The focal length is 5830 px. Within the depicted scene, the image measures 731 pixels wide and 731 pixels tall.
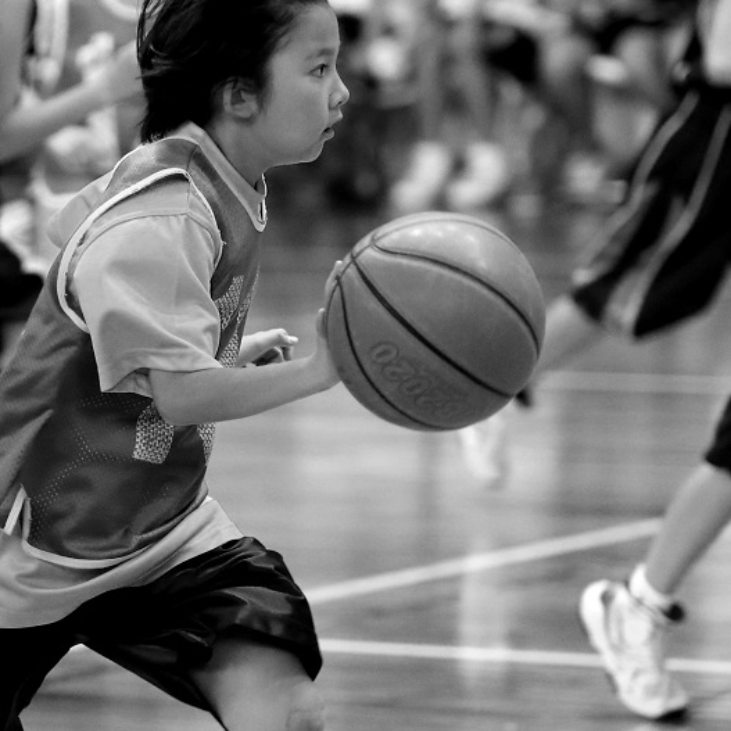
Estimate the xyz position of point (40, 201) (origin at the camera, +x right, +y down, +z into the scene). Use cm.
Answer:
(-78, -39, 1397)

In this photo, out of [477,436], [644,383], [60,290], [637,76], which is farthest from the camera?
[637,76]

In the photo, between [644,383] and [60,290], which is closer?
[60,290]

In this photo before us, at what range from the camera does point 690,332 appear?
2173cm

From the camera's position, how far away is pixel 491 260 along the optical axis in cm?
663

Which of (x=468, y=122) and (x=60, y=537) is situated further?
(x=468, y=122)

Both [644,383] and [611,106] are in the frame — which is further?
[611,106]

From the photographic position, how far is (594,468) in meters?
16.2

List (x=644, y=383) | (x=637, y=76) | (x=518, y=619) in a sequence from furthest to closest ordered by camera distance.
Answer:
(x=637, y=76)
(x=644, y=383)
(x=518, y=619)

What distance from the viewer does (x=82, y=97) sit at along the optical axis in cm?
1161

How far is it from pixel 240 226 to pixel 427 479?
9320 mm

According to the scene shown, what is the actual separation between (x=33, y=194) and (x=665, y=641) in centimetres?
375

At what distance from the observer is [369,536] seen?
14.4m

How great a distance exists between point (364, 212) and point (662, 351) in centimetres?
948

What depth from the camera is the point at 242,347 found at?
684 centimetres

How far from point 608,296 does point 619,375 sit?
5279 millimetres

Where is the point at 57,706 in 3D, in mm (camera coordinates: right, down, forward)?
(-587, 650, 11092)

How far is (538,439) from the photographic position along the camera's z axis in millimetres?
17218

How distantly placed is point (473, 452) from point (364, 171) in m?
15.2

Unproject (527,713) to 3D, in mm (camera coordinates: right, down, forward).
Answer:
(302, 648, 10851)

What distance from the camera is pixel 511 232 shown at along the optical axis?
27.2 metres

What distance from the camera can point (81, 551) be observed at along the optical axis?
6695 millimetres

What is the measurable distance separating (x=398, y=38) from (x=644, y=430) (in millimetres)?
12737
